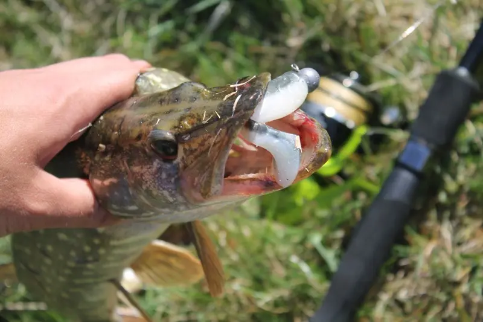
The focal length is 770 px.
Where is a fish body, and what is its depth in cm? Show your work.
Location: (151, 184)
Edge pixels: (26, 286), (270, 78)
Apparent size = √((270 − 26)² + (286 − 78)²) = 321 px
Physical size ≈ 15.7 cm
Distance = focal length × physical size ÷ apparent size = 770 × 15.7 ÷ 321 = 37.7 cm
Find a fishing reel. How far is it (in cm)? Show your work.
Location: (348, 115)
Edge pixels: (337, 73), (357, 153)
Apparent size = √((357 − 337)² + (153 − 73)²) = 82 px
Physical size ≈ 5.9 cm
Distance = focal length × physical size ÷ apparent size = 770 × 5.9 ÷ 82 = 55.4 cm
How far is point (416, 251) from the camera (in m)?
0.525
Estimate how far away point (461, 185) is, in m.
0.541
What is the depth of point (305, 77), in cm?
33.8
